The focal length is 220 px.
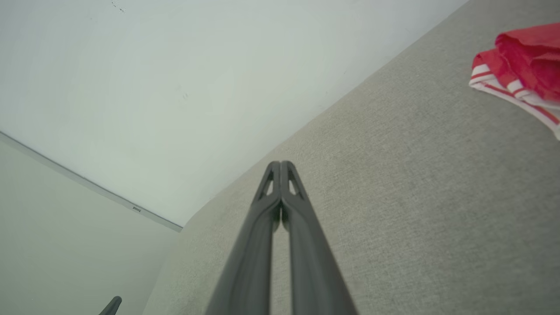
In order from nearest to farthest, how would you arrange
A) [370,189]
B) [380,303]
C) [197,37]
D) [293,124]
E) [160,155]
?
[380,303] → [370,189] → [197,37] → [293,124] → [160,155]

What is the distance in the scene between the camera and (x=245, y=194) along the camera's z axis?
48.4cm

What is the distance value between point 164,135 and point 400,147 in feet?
2.464

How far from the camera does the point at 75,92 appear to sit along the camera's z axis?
2.173 feet

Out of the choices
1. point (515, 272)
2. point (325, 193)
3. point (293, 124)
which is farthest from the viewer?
point (293, 124)

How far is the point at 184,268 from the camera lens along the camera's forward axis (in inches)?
18.97

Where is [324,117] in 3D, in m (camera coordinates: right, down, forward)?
(0.090, -0.076, 0.426)

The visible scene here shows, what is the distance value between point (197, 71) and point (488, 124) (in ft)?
2.051

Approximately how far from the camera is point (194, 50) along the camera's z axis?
1.856 ft

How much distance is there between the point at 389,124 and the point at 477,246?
0.164 m

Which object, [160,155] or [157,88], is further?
[160,155]

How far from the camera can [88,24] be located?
54.9 centimetres

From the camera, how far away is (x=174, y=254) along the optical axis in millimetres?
612

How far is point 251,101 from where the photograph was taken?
0.637 meters

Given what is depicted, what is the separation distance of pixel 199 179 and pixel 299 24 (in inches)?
25.89

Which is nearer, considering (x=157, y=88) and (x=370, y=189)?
(x=370, y=189)

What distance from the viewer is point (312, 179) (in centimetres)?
31.7

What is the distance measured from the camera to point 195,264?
1.473 ft

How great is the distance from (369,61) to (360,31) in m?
0.076

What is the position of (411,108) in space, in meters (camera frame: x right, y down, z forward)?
(0.159, -0.057, 0.256)

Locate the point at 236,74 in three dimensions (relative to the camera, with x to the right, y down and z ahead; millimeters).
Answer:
(-120, -225, 593)

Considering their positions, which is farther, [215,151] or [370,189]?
[215,151]

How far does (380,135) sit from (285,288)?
21.4 cm
